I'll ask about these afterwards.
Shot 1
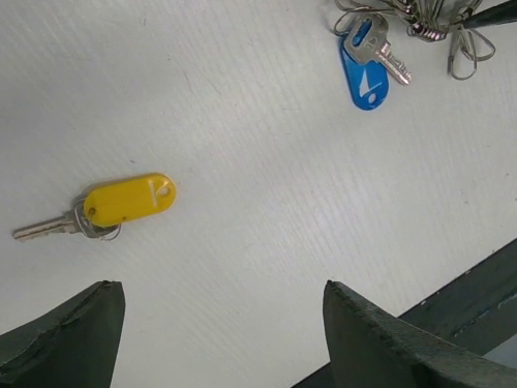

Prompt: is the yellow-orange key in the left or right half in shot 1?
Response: left

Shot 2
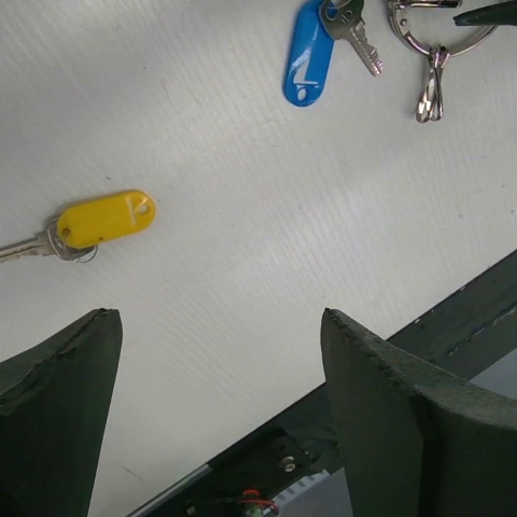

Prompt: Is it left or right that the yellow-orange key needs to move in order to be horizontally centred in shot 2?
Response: right

